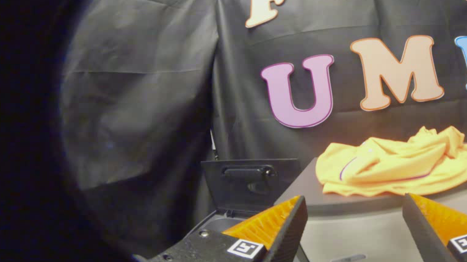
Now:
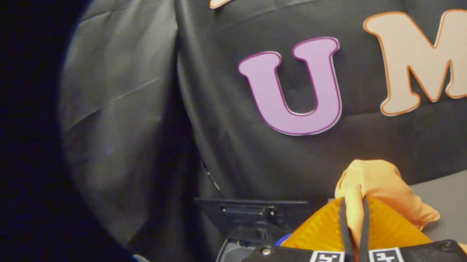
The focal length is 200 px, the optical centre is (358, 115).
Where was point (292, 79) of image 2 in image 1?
[299, 83]
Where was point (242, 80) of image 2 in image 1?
[262, 82]
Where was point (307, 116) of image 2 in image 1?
[307, 111]
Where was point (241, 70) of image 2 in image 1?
[263, 75]
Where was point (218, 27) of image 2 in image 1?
[250, 42]
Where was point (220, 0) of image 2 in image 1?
[253, 22]
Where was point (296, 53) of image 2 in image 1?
[304, 64]
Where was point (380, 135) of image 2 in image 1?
[362, 129]
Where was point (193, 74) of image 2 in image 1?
[223, 73]
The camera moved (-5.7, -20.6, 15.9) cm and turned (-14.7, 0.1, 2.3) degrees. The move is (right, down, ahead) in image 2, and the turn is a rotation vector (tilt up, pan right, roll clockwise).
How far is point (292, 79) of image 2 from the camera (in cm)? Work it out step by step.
Match in image 1: (299, 83)
Lens distortion: too large to triangulate
Depth by eye ≈ 53.0 cm
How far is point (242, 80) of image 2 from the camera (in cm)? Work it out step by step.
Match in image 1: (262, 82)
Lens distortion: too large to triangulate
Depth by eye ≈ 53.0 cm
